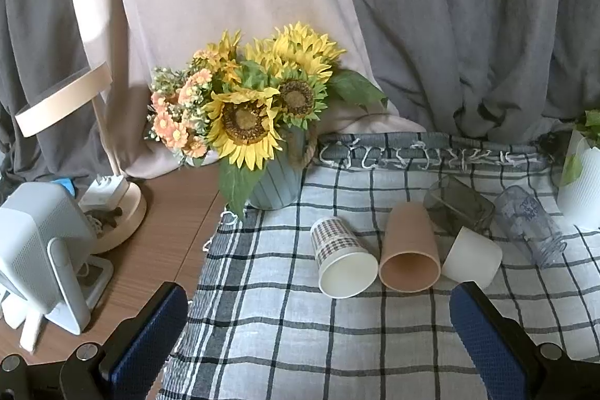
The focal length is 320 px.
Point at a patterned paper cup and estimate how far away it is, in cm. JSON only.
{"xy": [340, 259], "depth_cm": 35.2}
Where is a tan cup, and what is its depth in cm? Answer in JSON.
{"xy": [409, 247], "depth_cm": 34.6}
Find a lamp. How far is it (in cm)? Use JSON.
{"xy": [114, 199], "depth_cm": 51.3}
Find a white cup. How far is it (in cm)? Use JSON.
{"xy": [473, 255], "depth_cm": 34.5}
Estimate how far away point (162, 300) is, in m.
0.089
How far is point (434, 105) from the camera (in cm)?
52.5
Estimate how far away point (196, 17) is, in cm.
42.3
